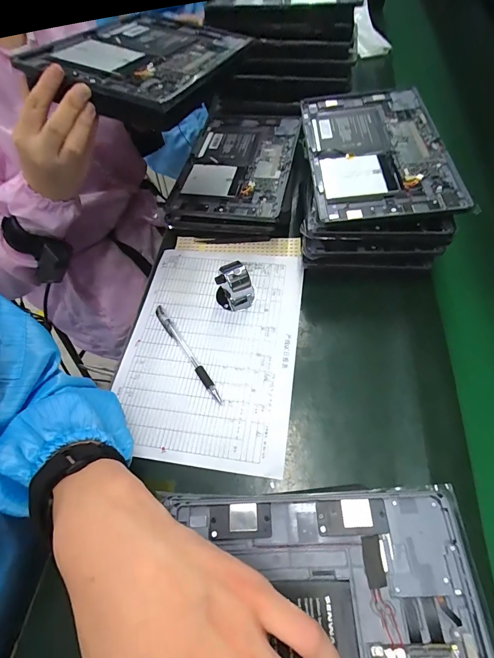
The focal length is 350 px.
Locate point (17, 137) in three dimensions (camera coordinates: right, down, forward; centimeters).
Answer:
(-22.9, -19.1, 35.2)

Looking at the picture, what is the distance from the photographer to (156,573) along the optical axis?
17.2 cm

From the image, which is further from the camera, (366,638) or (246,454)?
(246,454)

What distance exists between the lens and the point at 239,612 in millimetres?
164

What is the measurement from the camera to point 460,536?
199 mm

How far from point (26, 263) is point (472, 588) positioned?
563 millimetres

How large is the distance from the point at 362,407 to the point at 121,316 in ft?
1.544

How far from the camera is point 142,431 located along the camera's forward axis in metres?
0.391

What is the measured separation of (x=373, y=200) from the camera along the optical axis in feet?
1.340

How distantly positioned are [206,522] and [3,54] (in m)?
0.586

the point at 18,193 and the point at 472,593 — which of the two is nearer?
the point at 472,593

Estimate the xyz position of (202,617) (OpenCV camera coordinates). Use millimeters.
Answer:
(-20, 130, 160)

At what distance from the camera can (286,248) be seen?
20.43 inches

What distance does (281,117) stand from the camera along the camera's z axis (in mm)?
598

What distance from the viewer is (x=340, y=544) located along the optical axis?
0.670 ft

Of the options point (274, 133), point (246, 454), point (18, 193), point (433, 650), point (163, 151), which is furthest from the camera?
point (163, 151)

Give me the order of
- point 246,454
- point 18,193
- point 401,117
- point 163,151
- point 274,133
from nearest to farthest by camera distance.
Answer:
1. point 246,454
2. point 18,193
3. point 401,117
4. point 274,133
5. point 163,151

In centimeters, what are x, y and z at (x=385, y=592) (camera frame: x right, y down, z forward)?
(7.5, 14.3, 19.2)

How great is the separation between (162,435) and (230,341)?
137 mm

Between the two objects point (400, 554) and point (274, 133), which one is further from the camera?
point (274, 133)

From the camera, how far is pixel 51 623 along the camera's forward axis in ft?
1.101

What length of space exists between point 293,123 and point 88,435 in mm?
567

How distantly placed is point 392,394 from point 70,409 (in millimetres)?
321
